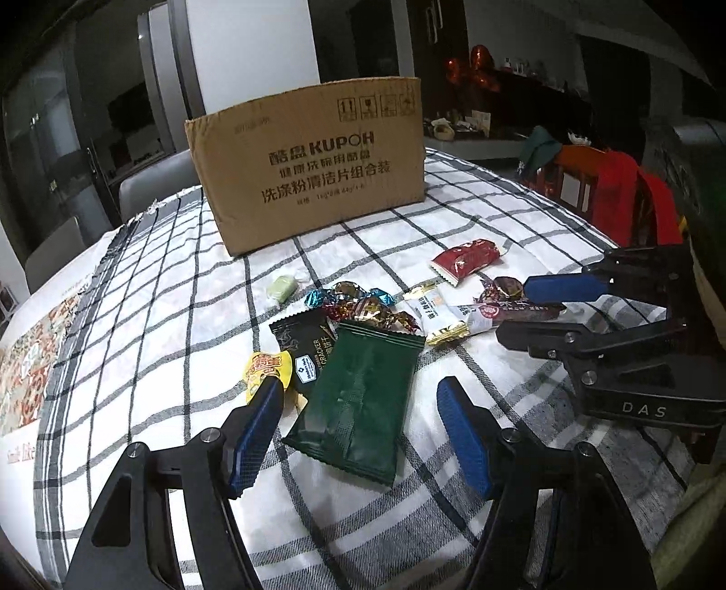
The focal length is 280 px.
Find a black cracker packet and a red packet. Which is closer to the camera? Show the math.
Black cracker packet: pixel (304, 349), depth: about 16.7 cm
Red packet: pixel (468, 261), depth: about 20.3 cm
Compare the depths: 16.7 < 20.3
Closer to the camera: black cracker packet
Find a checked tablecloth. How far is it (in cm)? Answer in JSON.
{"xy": [150, 290], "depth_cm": 25.9}
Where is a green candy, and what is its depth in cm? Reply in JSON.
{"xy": [284, 288], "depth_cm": 21.2}
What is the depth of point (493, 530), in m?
0.04
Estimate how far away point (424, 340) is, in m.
0.16
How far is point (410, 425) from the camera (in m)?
0.14
